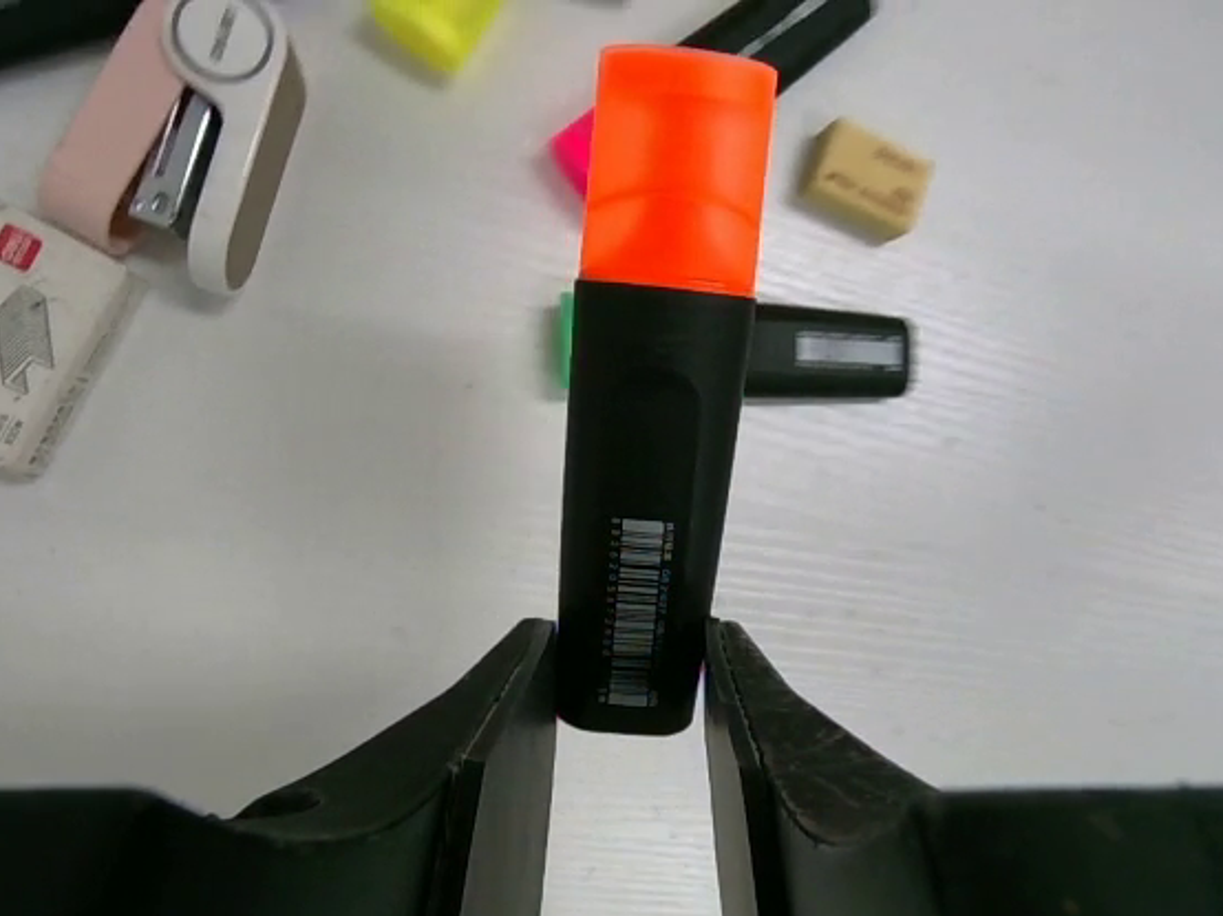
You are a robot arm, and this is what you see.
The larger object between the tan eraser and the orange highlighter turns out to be the orange highlighter.
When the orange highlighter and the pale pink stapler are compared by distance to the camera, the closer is the orange highlighter.
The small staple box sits 19 centimetres from the camera.
